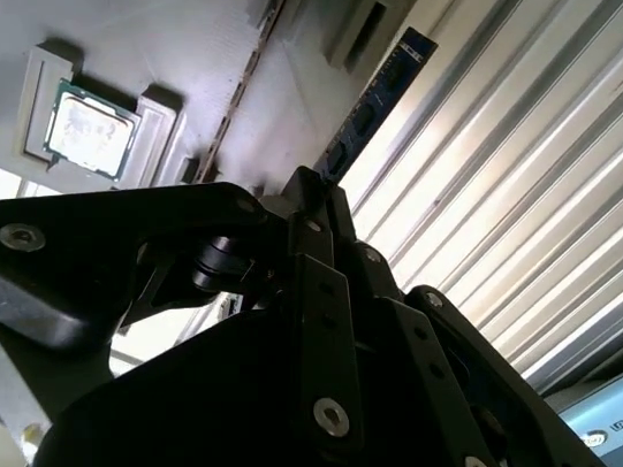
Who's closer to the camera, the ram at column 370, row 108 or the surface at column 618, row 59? ram at column 370, row 108
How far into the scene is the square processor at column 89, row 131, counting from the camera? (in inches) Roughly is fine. 8
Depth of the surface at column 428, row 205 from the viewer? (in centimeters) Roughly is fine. 25
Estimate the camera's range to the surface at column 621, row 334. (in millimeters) 304
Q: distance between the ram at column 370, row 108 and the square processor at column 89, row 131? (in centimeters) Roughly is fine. 14
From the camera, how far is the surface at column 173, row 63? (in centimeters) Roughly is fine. 20
